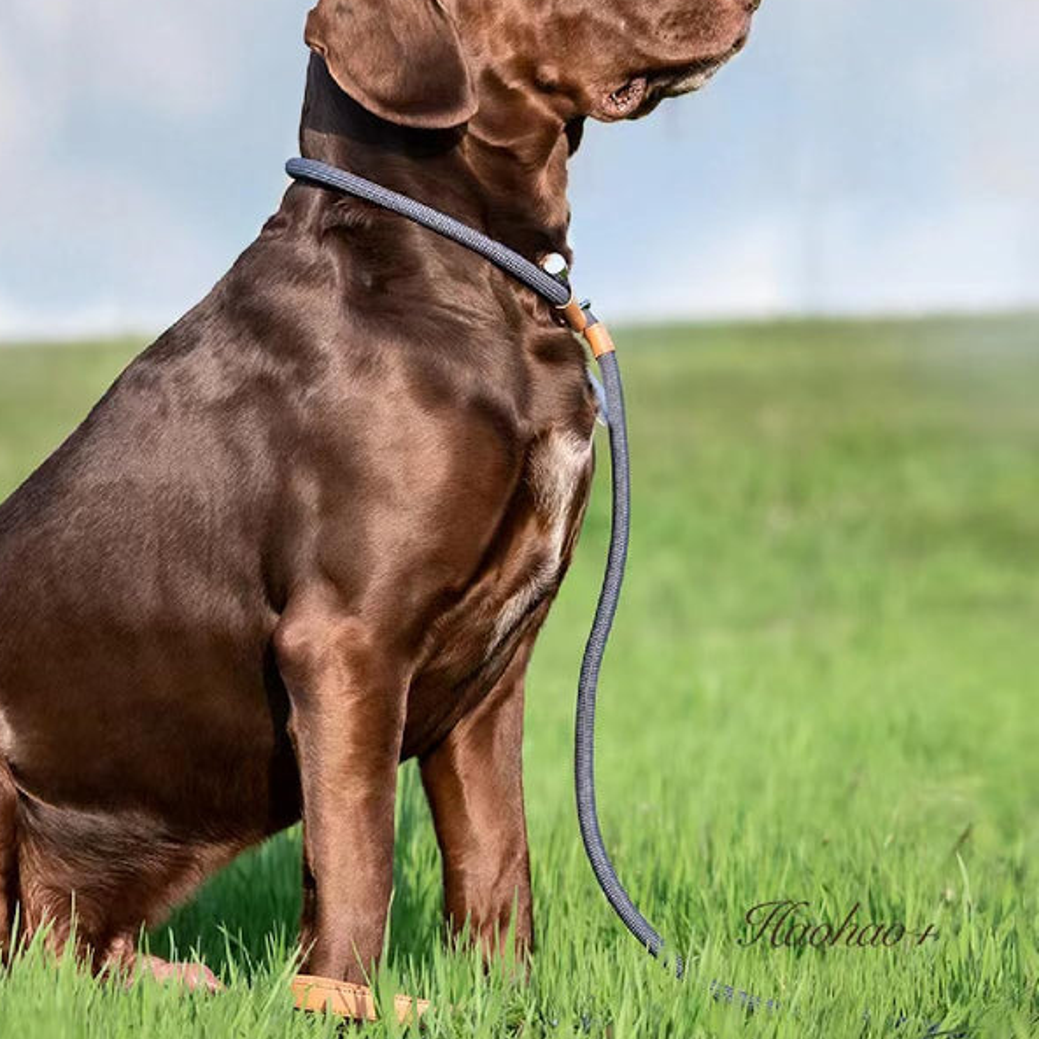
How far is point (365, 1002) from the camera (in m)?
3.738
